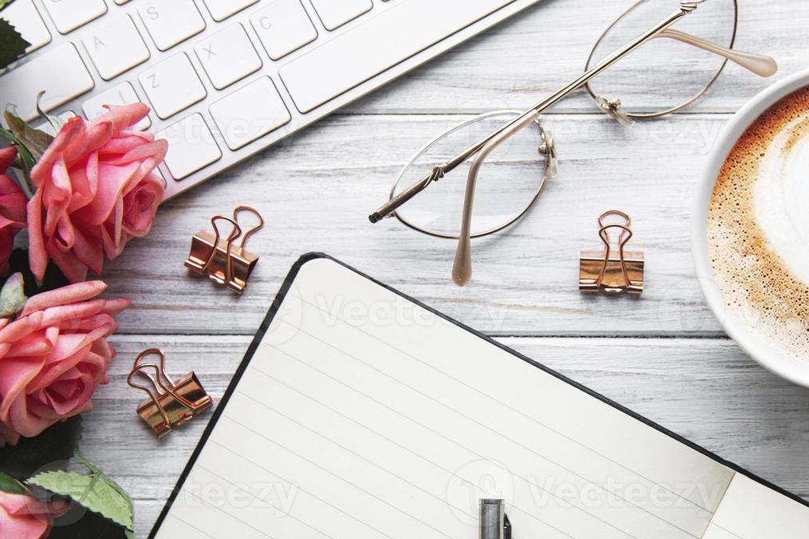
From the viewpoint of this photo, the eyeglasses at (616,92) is 12.8 inches away.
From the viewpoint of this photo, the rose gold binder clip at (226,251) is 12.5 inches away.
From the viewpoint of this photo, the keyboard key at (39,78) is 12.2 inches away.
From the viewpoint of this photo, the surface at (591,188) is 12.7 inches away.
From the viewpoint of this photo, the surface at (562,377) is 12.3 inches away.
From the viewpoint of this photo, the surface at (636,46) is 12.4 inches away.
